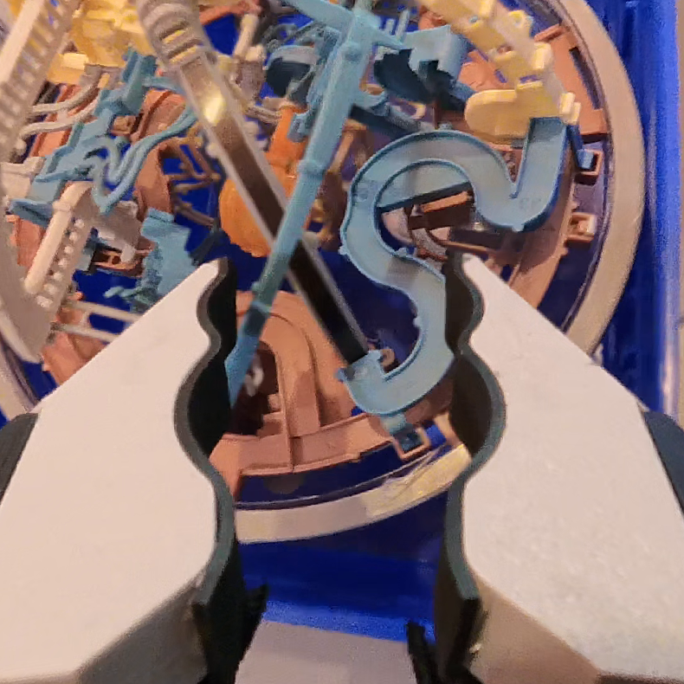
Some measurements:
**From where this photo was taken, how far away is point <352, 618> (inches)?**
7 in

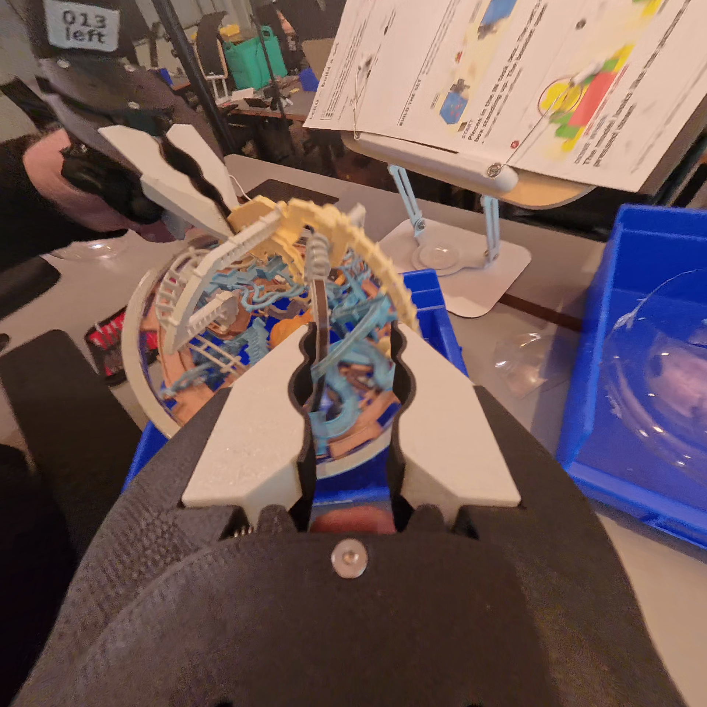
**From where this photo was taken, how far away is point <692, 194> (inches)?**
51 in

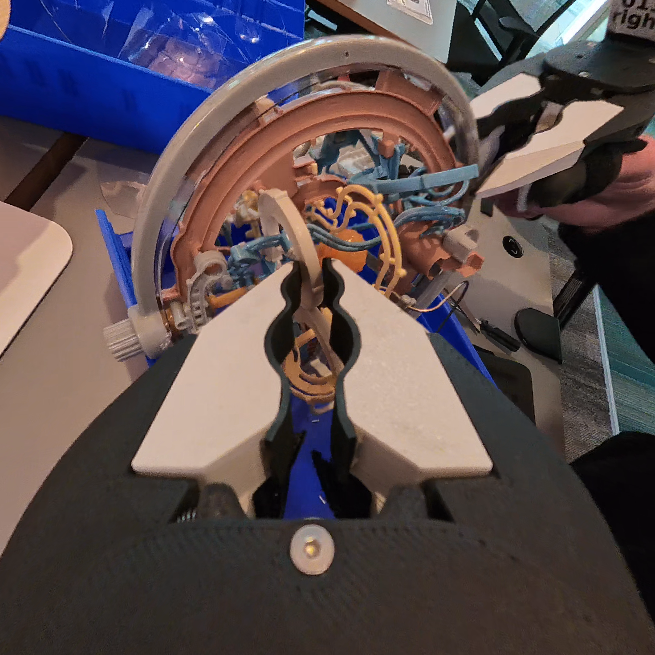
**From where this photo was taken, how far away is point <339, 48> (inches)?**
5 in

